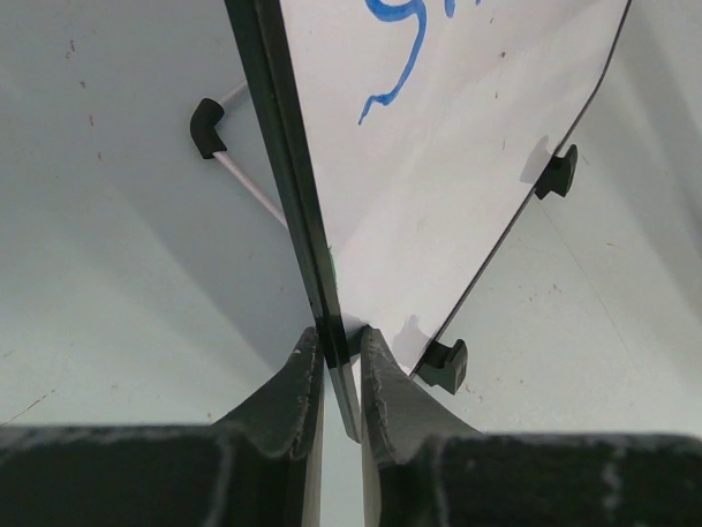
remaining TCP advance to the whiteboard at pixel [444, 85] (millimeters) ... 41
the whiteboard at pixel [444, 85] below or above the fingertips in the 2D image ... above
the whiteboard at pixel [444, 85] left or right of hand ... right
